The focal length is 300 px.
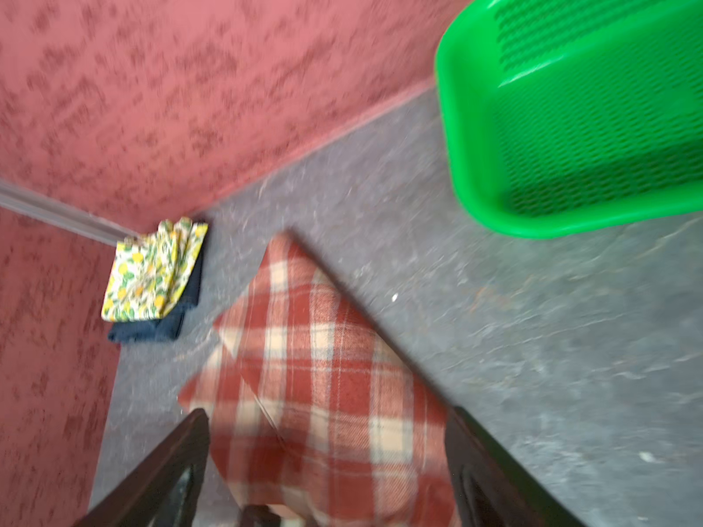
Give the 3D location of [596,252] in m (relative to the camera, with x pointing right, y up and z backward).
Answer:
(0.226, 0.010, -0.303)

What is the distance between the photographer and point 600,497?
25.7 cm

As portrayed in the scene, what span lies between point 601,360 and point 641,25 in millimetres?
323

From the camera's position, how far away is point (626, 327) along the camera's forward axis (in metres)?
0.28

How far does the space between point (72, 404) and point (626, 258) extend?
0.94m

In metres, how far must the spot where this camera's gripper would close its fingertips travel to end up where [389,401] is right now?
0.25

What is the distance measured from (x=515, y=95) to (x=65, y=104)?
2.106 ft

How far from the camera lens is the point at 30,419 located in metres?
0.52

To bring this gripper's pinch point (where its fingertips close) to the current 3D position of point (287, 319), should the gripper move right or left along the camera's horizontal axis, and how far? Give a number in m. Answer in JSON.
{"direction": "left", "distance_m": 0.080}

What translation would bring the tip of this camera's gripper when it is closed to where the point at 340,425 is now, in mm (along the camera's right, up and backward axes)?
(-3, -118, -235)

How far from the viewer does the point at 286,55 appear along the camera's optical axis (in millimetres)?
399

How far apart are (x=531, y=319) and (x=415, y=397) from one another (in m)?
0.14

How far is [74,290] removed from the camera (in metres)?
0.63

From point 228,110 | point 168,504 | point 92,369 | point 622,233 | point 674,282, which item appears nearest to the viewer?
point 168,504

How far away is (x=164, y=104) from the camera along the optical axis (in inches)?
17.10

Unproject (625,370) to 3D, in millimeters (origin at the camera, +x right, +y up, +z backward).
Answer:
(223, -83, -272)

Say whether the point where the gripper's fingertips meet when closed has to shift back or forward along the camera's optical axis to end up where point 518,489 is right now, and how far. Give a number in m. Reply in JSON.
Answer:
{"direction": "back", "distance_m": 0.026}

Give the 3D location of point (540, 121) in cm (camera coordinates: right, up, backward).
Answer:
(20.9, 15.1, -35.5)

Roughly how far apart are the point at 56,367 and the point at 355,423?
679mm

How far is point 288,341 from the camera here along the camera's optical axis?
0.39 meters

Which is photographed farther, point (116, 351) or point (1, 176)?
point (116, 351)

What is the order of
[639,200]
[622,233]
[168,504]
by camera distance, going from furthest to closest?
[622,233] → [639,200] → [168,504]

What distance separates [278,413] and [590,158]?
1.424ft

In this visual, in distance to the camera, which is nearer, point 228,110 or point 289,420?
point 289,420

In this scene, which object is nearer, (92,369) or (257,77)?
(257,77)

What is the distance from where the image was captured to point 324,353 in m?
0.36

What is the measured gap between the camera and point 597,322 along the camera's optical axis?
0.946ft
